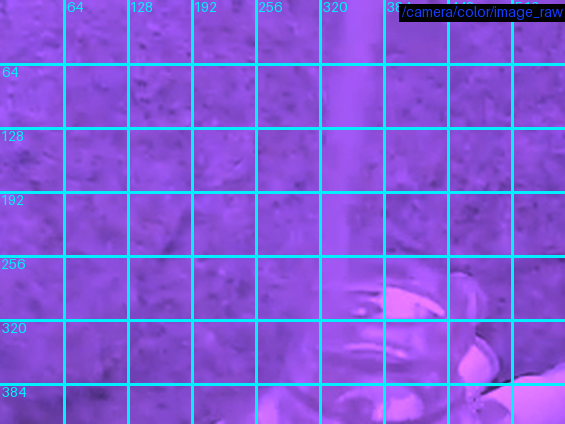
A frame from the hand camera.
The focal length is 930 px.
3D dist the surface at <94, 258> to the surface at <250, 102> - 0.078 m
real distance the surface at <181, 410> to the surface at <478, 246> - 0.114 m
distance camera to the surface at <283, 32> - 0.341 m
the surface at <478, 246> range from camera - 0.306 m
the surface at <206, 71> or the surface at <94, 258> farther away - the surface at <206, 71>
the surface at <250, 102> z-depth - 0.320 m
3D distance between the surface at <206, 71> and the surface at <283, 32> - 0.035 m
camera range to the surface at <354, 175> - 0.312 m
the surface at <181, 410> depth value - 0.254 m
